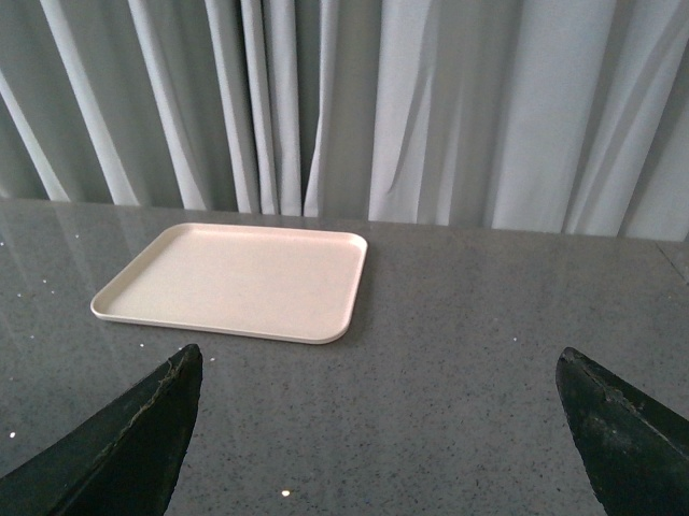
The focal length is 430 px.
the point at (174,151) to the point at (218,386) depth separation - 27.9cm.
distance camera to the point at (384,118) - 57.6cm.
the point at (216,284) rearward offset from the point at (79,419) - 17.0cm.
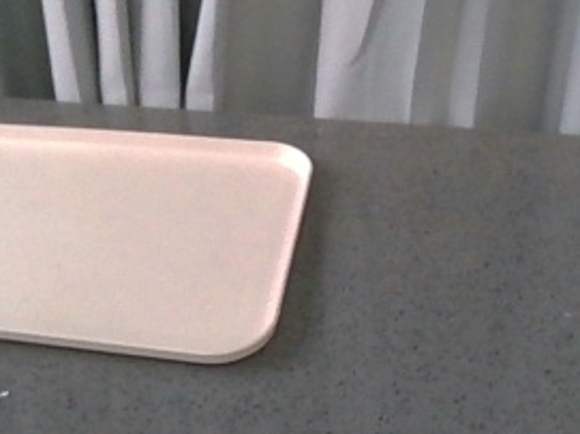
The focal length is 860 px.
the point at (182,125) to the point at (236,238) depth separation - 13.6cm.
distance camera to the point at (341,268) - 52.2cm.
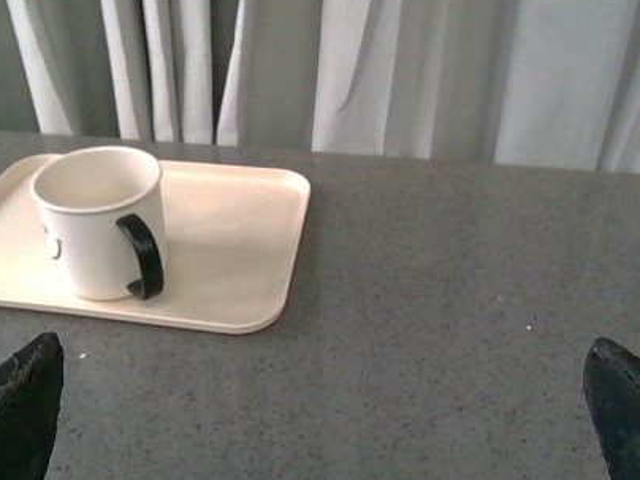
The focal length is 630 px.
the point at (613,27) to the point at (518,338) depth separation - 9.6cm.
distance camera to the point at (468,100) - 64.4cm.
